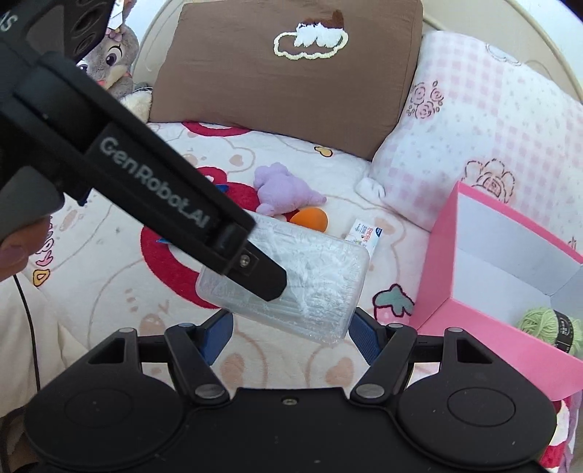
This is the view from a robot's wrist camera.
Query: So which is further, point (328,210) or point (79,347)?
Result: point (328,210)
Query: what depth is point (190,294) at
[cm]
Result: roughly 30.4cm
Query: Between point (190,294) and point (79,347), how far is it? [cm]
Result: roughly 15.3cm
